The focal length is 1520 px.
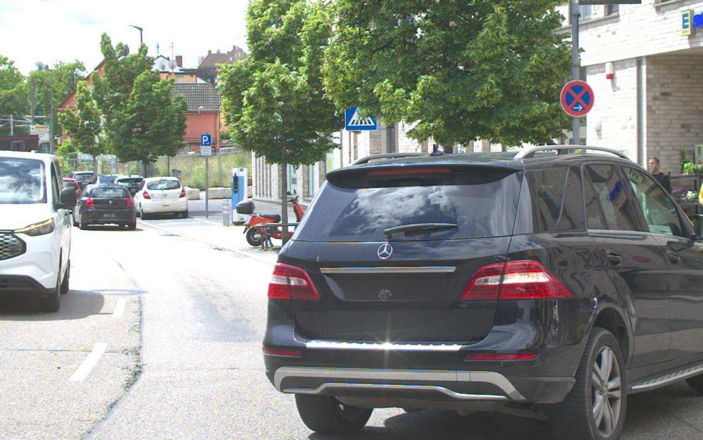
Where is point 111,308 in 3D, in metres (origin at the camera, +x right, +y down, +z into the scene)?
(-2.98, 1.10, 18.85)

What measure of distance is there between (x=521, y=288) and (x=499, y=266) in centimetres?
17

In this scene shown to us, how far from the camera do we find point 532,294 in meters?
7.96

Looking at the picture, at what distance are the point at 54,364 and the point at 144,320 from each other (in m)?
4.46

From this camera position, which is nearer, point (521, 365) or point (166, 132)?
point (521, 365)

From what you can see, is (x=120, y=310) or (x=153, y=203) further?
(x=153, y=203)

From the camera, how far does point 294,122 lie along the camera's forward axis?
33.7 metres

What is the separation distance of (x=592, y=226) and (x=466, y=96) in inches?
377

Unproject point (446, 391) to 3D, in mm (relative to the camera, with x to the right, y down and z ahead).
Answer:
(491, 884, 7922)

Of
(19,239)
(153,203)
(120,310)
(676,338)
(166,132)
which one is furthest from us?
(166,132)

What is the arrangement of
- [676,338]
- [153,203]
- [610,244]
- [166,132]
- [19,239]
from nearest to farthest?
[610,244]
[676,338]
[19,239]
[153,203]
[166,132]

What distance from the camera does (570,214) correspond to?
843 centimetres

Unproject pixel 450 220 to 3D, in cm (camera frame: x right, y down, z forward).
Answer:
(57, 0, 883)

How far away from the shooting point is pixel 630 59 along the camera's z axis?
96.3 feet

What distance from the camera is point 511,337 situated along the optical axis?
7.85 metres

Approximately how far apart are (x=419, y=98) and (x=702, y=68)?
34.0 feet

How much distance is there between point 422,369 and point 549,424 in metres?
1.13

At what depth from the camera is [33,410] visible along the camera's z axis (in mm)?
10477

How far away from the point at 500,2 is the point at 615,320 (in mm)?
10478

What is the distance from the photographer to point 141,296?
69.6 ft

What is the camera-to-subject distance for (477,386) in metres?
7.84

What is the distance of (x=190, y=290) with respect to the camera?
2235 centimetres

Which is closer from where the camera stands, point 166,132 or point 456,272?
point 456,272
